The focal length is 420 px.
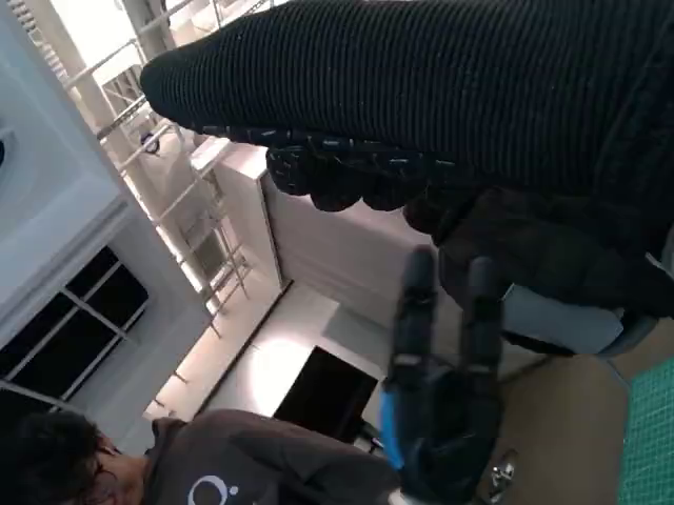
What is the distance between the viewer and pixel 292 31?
2.75 inches

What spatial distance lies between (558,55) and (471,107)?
1.2 centimetres

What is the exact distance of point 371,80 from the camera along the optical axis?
0.066 meters

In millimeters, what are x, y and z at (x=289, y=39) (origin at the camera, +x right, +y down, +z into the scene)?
(-8, -35, 70)

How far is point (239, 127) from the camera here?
0.080 metres

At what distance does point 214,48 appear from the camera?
2.99 inches

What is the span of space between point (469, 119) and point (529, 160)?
11 mm

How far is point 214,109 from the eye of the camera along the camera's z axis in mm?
79

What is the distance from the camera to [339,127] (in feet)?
0.235

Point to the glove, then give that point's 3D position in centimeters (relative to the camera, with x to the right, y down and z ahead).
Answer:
(442, 95), at (1.6, -2.3, 6.2)

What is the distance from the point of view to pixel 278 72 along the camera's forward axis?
71 mm

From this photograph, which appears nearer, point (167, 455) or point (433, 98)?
point (433, 98)

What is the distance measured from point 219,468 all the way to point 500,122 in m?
0.732

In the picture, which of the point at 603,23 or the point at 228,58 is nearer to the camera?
the point at 603,23

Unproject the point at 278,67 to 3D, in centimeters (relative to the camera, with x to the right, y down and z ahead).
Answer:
(-1.0, -3.1, 7.1)

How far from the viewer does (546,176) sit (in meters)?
0.062

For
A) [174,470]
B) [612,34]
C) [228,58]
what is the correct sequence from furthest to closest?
[174,470] → [228,58] → [612,34]
